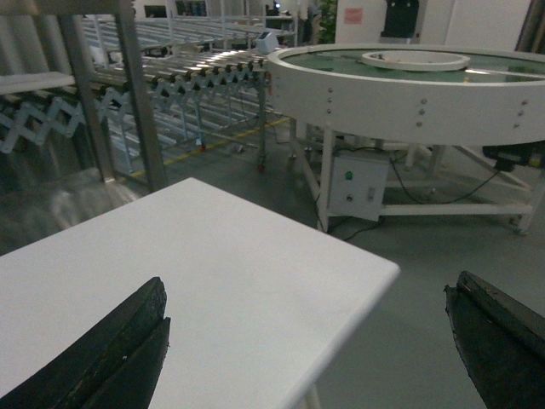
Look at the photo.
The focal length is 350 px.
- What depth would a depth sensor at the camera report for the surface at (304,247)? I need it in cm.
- 56.2 cm.
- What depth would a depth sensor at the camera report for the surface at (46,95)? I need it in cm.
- 138.7 cm.
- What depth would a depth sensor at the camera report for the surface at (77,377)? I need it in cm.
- 6.7 cm.
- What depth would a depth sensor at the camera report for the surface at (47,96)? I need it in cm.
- 137.5 cm.
